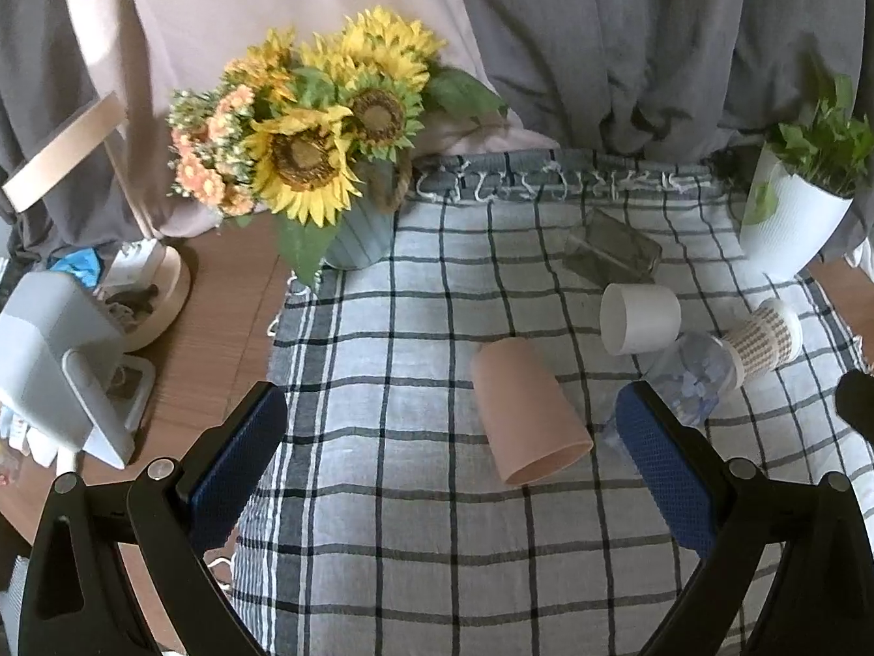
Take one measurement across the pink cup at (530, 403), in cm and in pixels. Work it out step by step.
Actual span ≈ 6.6 cm
Edges: (483, 425), (561, 390)
Span in the image = sqrt((561 - 483)^2 + (425 - 390)^2) = 85 px
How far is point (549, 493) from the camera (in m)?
0.292
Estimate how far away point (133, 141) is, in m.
0.453
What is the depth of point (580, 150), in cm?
53.5
